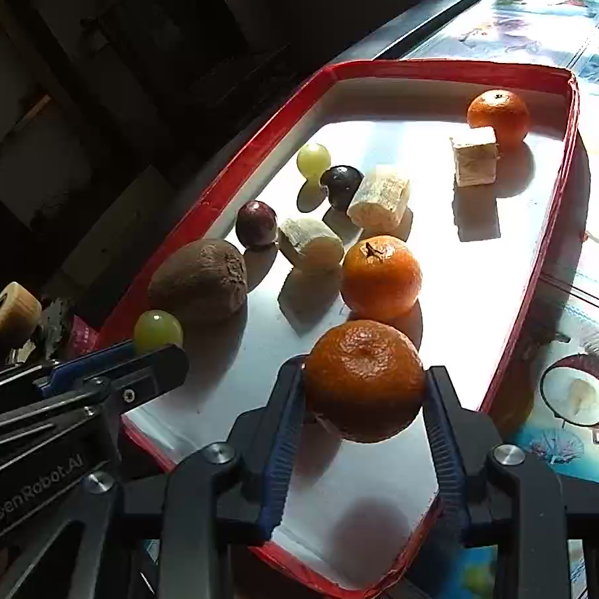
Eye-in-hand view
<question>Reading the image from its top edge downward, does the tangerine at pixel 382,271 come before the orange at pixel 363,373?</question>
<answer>Yes</answer>
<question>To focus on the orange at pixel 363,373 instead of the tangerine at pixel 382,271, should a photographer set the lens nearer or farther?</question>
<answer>Nearer</answer>
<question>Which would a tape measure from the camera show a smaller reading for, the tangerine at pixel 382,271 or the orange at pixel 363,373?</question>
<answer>The orange</answer>
